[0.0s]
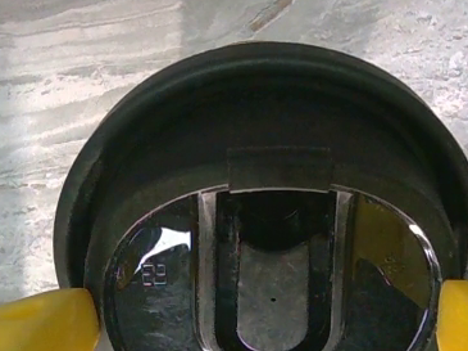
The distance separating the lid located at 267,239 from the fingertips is 0.015 m.
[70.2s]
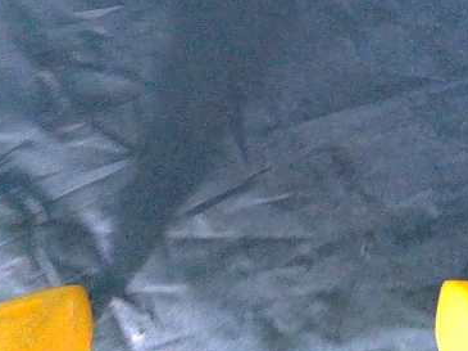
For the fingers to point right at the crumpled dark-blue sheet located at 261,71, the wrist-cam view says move up.
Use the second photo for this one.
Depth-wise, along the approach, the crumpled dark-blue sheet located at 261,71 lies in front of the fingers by 0.015 m.
